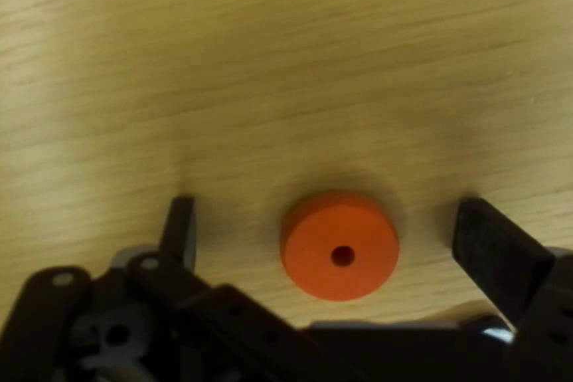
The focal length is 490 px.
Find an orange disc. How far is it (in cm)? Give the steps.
Pixel: (340, 238)
Endpoints: (281, 246), (398, 246)
Size in the image = 398 - 281 = 117 px
Physical size ≈ 3.6 cm
Depth = focal length · physical size / size in the image = 490 · 3.6 / 117 = 15.1 cm
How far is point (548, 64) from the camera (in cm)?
13.8
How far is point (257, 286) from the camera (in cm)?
16.8
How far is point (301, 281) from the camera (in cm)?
15.6
